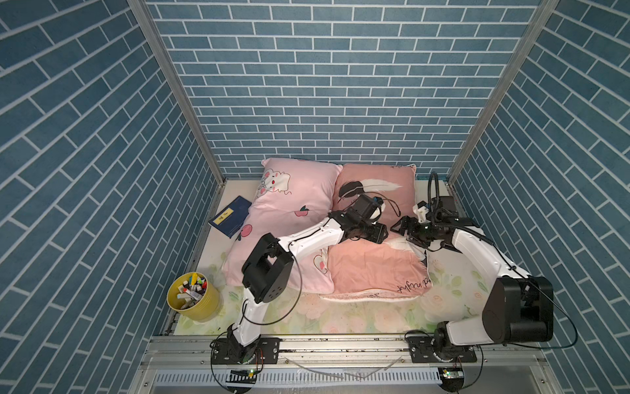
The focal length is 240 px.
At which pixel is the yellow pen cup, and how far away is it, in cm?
(192, 294), 73.2 cm
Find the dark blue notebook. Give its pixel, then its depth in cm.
(230, 220), 106.1 cm
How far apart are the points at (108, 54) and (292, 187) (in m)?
0.662
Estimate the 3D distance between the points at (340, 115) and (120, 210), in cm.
80.2
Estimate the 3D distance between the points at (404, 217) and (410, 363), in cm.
44.7
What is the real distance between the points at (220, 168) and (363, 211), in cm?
85.2
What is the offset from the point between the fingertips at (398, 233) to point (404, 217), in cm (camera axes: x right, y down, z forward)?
-0.3, -6.3, -7.7
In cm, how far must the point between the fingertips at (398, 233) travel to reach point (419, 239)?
10.4
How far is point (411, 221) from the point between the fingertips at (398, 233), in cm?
11.1
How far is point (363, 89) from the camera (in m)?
0.926
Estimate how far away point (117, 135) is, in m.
0.647
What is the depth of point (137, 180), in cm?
71.6
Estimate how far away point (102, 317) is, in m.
0.604
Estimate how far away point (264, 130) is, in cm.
105.7
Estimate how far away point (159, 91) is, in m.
0.814
